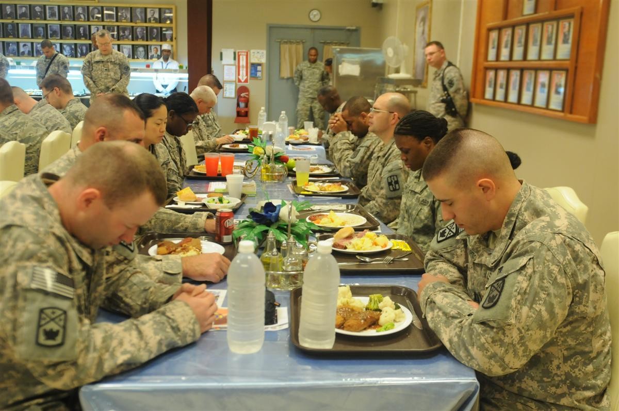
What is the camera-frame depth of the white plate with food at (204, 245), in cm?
200.4
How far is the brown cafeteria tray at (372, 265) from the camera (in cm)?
193.2
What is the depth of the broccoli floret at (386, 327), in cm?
143.4
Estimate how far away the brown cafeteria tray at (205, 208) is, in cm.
269.5
